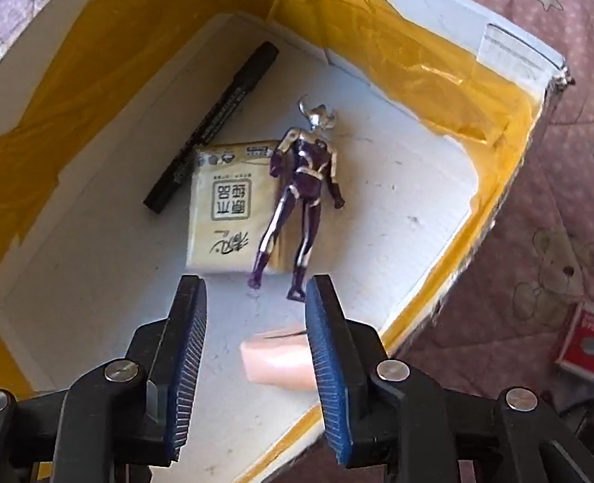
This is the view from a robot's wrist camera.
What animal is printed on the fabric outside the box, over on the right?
A teddy bear
The black marker at column 210, row 128 — depth? In cm, please.
26.4 cm
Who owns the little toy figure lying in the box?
Can't tell from the photo
Which is at a greater distance from the camera, the spot at column 460, row 401 or the cream tissue pack at column 225, row 214?
the cream tissue pack at column 225, row 214
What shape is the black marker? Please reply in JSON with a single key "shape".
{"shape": "long thin cylinder"}
